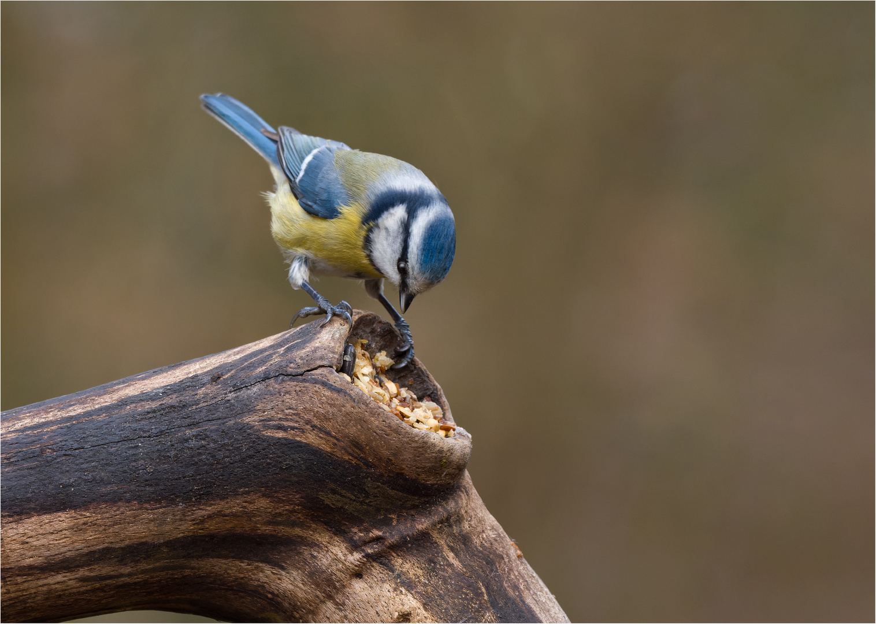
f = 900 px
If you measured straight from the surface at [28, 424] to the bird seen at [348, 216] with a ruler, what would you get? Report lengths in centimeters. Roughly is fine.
About 12 cm apart.
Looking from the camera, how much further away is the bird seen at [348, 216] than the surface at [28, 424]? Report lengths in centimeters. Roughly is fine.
The bird seen at [348, 216] is 7 cm farther back.
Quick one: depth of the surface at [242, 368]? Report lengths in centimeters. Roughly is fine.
Depth: 24 cm.
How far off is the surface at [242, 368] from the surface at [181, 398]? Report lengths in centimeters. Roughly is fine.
Best guess: 2 cm.
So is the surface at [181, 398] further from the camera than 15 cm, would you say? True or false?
True
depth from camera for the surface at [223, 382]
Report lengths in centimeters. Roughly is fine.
Looks like 24 cm.
